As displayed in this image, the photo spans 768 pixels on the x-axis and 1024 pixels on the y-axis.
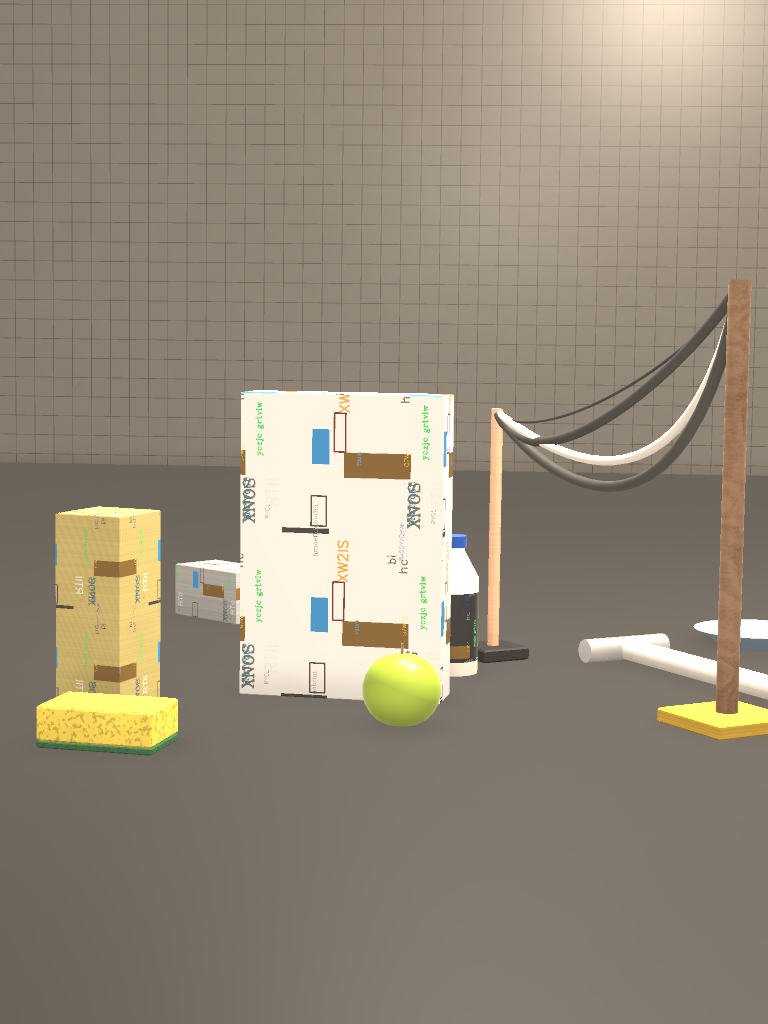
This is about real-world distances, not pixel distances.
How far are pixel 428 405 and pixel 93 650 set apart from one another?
0.416 m

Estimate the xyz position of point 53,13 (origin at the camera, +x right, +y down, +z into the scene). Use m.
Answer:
(-0.867, -1.307, 4.979)

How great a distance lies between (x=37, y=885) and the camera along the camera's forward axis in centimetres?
130.2

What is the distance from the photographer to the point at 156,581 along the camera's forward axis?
1.830 metres

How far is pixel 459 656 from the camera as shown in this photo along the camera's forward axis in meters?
2.089

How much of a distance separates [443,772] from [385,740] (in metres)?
0.133

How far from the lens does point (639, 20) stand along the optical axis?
4.872m

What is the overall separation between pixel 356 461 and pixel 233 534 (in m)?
1.545

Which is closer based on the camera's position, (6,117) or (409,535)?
(409,535)

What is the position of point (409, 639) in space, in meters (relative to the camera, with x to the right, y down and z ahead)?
(0.026, 0.130, 1.935)

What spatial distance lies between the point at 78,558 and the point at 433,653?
0.382m

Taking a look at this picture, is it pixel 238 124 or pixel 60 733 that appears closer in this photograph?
pixel 60 733

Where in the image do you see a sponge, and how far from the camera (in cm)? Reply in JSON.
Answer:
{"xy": [107, 723], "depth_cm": 170.0}

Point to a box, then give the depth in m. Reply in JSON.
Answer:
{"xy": [108, 601], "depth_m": 1.773}

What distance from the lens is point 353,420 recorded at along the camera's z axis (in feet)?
6.318

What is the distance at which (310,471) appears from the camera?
1.940 meters

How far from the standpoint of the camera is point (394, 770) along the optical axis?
1.649 m

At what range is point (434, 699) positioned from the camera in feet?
5.941
